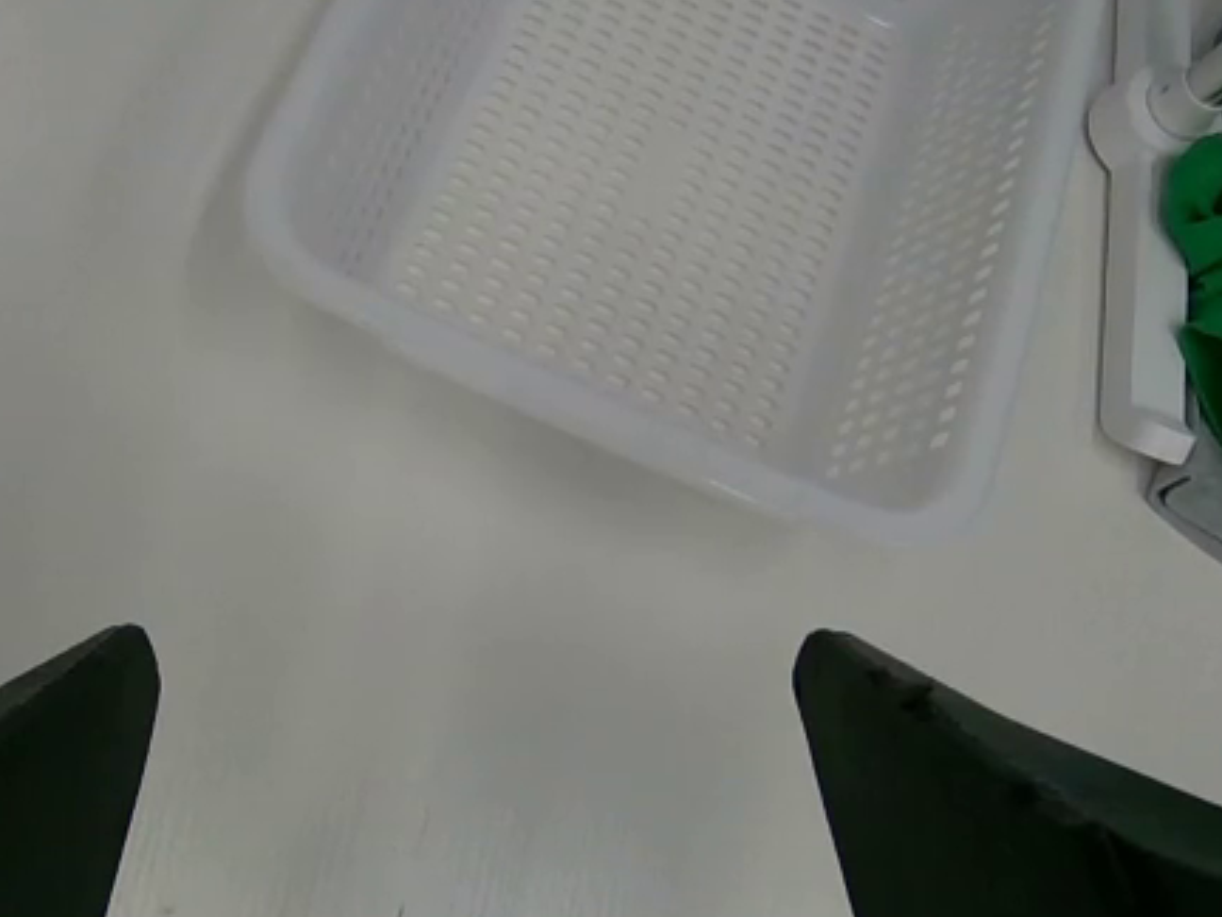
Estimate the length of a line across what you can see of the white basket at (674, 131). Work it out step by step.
Real size ≈ 27.4 cm
Opposite edges: (319, 28), (1057, 204)
Size in pixels = √((1057 − 319)² + (204 − 28)²) = 759 px
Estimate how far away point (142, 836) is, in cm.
38.1
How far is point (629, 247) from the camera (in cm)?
47.9
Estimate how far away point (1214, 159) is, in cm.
51.6
